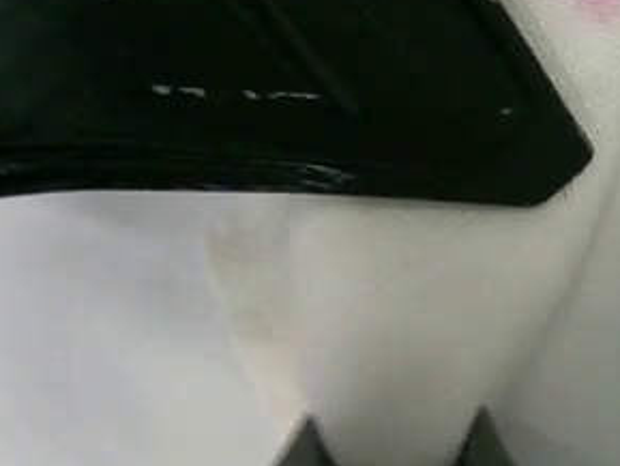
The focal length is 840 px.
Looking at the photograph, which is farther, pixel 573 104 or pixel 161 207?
pixel 161 207

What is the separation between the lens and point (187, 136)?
0.097 m

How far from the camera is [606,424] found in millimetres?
131

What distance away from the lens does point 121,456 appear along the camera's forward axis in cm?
21.9

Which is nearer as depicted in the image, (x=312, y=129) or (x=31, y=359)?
(x=312, y=129)

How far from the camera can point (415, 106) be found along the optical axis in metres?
0.104

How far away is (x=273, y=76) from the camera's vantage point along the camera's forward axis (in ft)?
0.322

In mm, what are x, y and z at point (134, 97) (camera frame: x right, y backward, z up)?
(-19, -95, 14)

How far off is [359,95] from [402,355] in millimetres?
45

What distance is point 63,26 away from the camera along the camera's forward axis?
0.090m

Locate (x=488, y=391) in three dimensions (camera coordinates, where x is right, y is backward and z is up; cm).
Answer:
(3.0, -13.7, -2.6)

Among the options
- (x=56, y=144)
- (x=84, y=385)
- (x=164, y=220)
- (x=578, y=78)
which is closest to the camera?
(x=56, y=144)

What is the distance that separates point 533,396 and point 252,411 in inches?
2.75

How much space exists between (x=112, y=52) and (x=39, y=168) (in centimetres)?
1.5

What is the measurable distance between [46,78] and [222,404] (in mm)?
115

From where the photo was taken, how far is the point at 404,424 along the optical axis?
0.420 ft

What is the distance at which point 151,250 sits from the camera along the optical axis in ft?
0.691

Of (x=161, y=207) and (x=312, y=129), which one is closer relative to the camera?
(x=312, y=129)

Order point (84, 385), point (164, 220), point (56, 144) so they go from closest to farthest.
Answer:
1. point (56, 144)
2. point (164, 220)
3. point (84, 385)

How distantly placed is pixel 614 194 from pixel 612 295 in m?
0.016

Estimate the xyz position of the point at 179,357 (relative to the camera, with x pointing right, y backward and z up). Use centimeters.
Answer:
(-3.1, -20.3, -3.0)

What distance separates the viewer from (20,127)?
93 mm

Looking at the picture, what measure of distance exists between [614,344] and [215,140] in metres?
0.073
